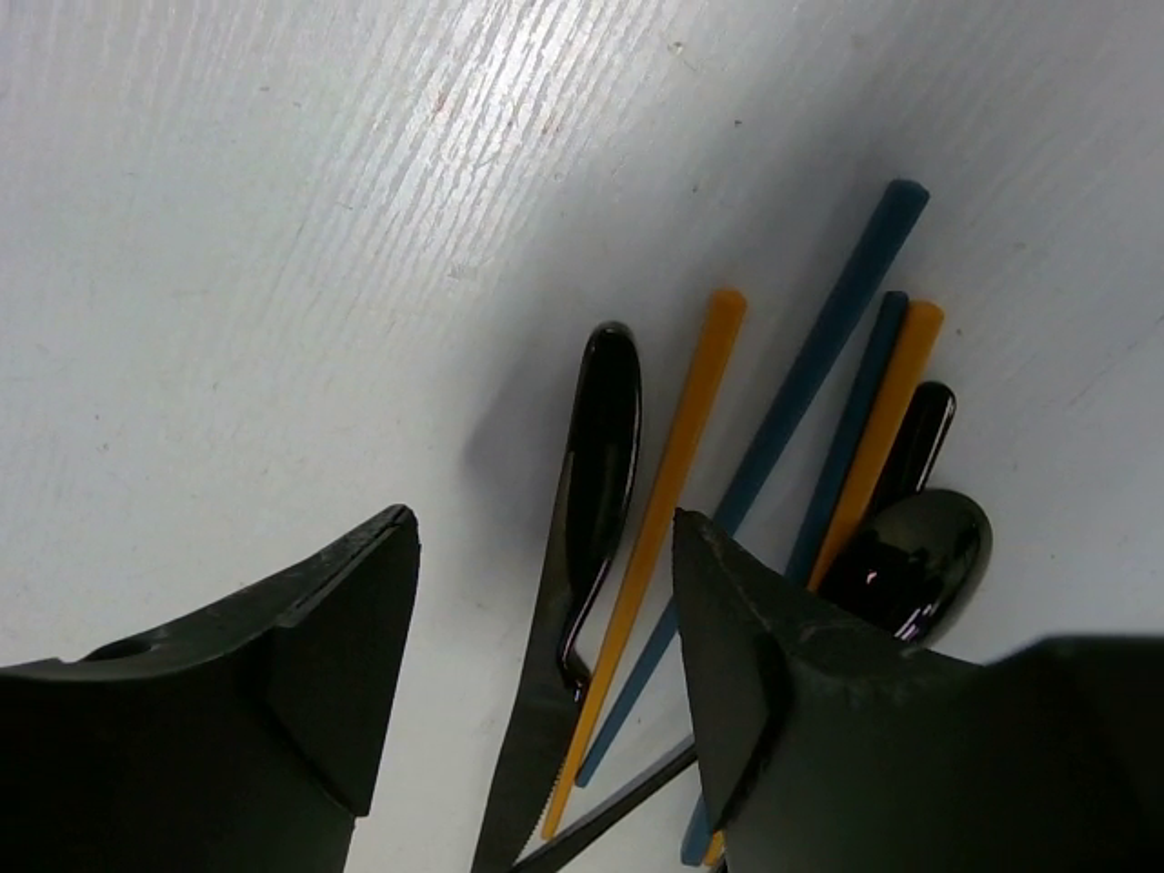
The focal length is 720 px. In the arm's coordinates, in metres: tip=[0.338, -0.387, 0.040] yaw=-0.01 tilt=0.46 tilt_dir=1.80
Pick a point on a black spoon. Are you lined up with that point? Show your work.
Black spoon: at (915, 559)
Going straight down, the gripper lands at: (558, 472)
Error right in the picture ≈ 0.083 m
Error up in the picture ≈ -0.015 m
Picture right, in the arm's axes = (cos(yaw), sin(yaw)) = (cos(-0.01), sin(-0.01)) = (1.000, -0.010)
Picture up, in the arm's axes = (-sin(yaw), cos(yaw)) = (0.010, 1.000)
Move = error right × picture right + error up × picture up = 0.083 × (1.000, -0.010) + (-0.015) × (0.010, 1.000) = (0.083, -0.016) m
New position = tip + move = (0.338, -0.387) + (0.083, -0.016) = (0.421, -0.403) m
Length of the move = √(0.083² + (-0.016)²) = 0.085 m
Lined up (within 0.02 m)? 0.085 ≥ 0.02, so no
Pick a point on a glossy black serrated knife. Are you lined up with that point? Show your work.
Glossy black serrated knife: at (601, 459)
Going straight down, the gripper lands at: (558, 472)
Error right in the picture ≈ 0.010 m
Error up in the picture ≈ 0.005 m
Picture right, in the arm's axes = (cos(yaw), sin(yaw)) = (cos(-0.01), sin(-0.01)) = (1.000, -0.010)
Picture up, in the arm's axes = (-sin(yaw), cos(yaw)) = (0.010, 1.000)
Move = error right × picture right + error up × picture up = 0.010 × (1.000, -0.010) + 0.005 × (0.010, 1.000) = (0.010, 0.005) m
New position = tip + move = (0.338, -0.387) + (0.010, 0.005) = (0.348, -0.382) m
Length of the move = √(0.010² + 0.005²) = 0.011 m
Lined up (within 0.02 m)? 0.011 < 0.02, so yes
